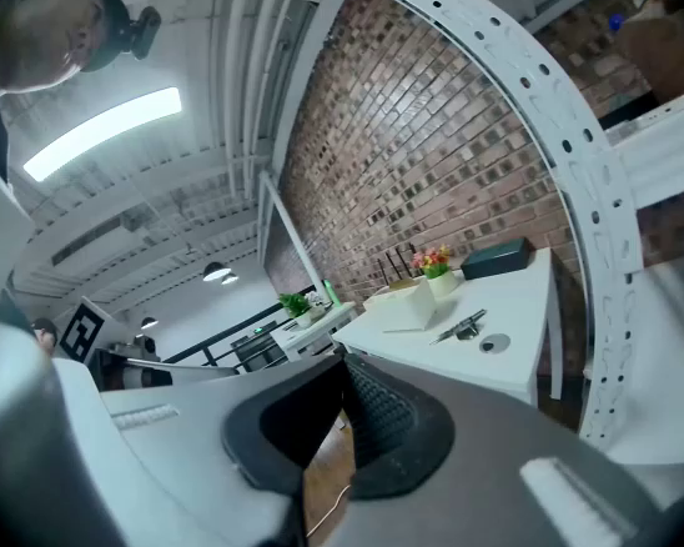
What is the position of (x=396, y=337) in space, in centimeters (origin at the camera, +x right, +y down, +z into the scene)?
(17.1, 20.5, 56.8)

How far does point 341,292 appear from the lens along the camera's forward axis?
2.04 m

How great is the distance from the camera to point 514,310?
347 millimetres

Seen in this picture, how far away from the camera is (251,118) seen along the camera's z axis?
49.00 inches

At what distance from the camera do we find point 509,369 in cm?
23.4

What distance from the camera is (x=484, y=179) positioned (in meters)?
0.56

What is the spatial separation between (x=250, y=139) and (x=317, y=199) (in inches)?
36.71

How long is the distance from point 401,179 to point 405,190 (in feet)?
0.20

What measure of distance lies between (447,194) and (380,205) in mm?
426

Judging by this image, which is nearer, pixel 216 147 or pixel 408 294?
pixel 408 294

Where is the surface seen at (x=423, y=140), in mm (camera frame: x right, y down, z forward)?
(353, -579, 669)

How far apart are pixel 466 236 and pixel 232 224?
12.459ft

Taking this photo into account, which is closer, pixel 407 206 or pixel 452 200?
pixel 452 200

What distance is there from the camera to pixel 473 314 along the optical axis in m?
0.45

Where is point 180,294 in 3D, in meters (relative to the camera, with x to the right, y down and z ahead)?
(-4.274, 0.578, 4.131)

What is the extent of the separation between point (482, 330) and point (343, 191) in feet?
3.92

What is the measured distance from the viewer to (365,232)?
1290mm

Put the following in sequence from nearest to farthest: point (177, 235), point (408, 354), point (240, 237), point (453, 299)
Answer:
point (408, 354), point (453, 299), point (177, 235), point (240, 237)

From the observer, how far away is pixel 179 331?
13.137 ft

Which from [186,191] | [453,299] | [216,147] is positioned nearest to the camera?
[453,299]

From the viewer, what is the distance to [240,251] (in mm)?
4782

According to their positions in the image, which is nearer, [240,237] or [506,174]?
[506,174]

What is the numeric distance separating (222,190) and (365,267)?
2.43 metres
